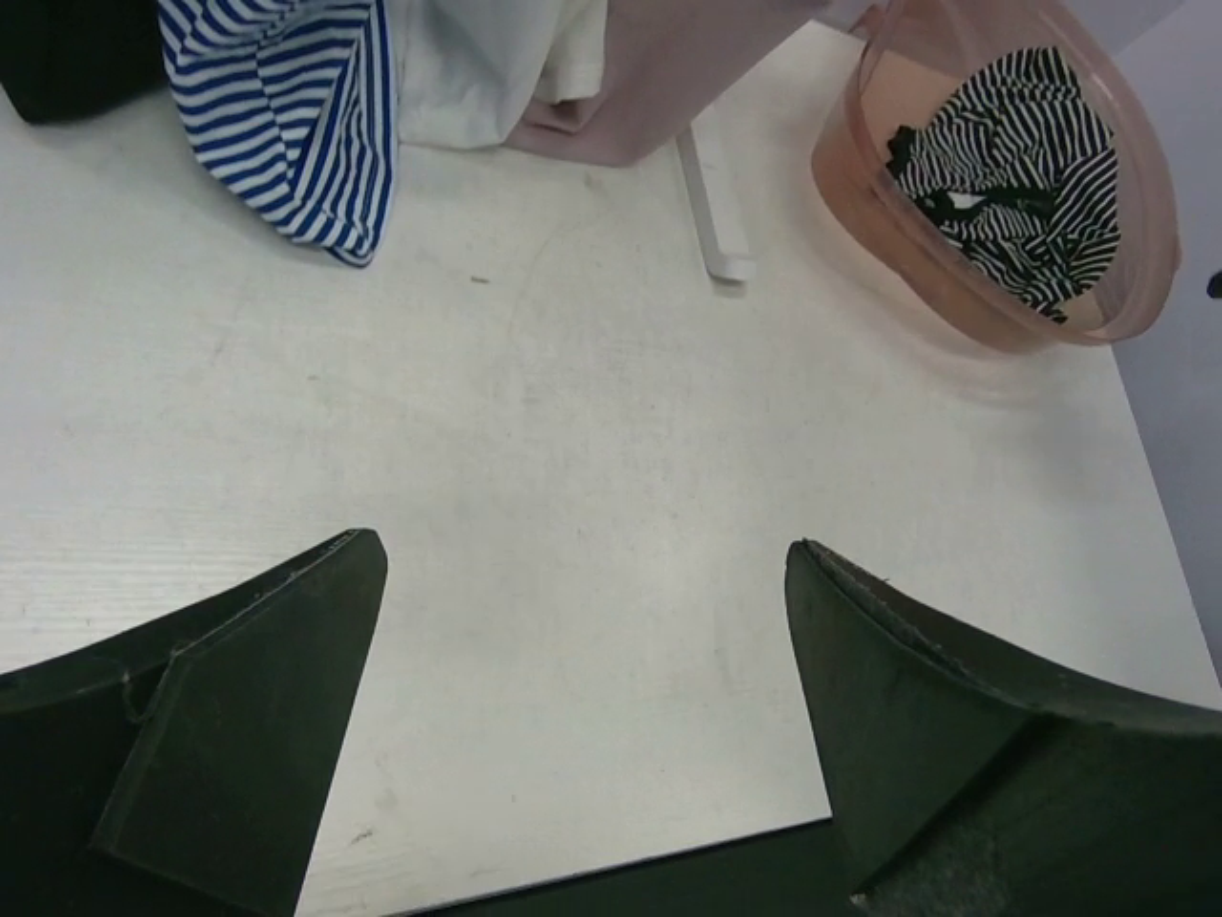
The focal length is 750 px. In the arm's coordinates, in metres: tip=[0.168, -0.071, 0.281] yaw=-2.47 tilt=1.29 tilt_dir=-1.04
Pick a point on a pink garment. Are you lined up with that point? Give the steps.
Pink garment: at (676, 52)
Where the gripper would land if lowered vertically: (360, 671)
Error right in the image ~ 0.119 m
Error up in the image ~ 0.360 m
Image right, in the arm's axes = (cos(yaw), sin(yaw)) = (cos(-2.47), sin(-2.47)) = (-0.783, -0.622)
Image up, in the arm's axes = (-sin(yaw), cos(yaw)) = (0.622, -0.783)
Move = error right * image right + error up * image up = 0.119 * (-0.783, -0.622) + 0.360 * (0.622, -0.783) = (0.131, -0.356) m
Target = tip + move = (0.168, -0.071) + (0.131, -0.356) = (0.299, -0.427) m
Length of the move = sqrt(0.131**2 + (-0.356)**2) = 0.379 m
Lined up (within 0.02 m)? 0.379 >= 0.02, so no
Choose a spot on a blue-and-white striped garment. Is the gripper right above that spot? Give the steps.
Blue-and-white striped garment: at (281, 85)
Where the gripper would land if lowered vertically: (360, 671)
Error right in the image ~ -0.088 m
Error up in the image ~ 0.278 m
Image right, in the arm's axes = (cos(yaw), sin(yaw)) = (cos(-2.47), sin(-2.47)) = (-0.783, -0.622)
Image up, in the arm's axes = (-sin(yaw), cos(yaw)) = (0.622, -0.783)
Move = error right * image right + error up * image up = -0.088 * (-0.783, -0.622) + 0.278 * (0.622, -0.783) = (0.242, -0.163) m
Target = tip + move = (0.168, -0.071) + (0.242, -0.163) = (0.410, -0.234) m
Length of the move = sqrt(0.242**2 + (-0.163)**2) = 0.292 m
Lined up (within 0.02 m)? 0.292 >= 0.02, so no
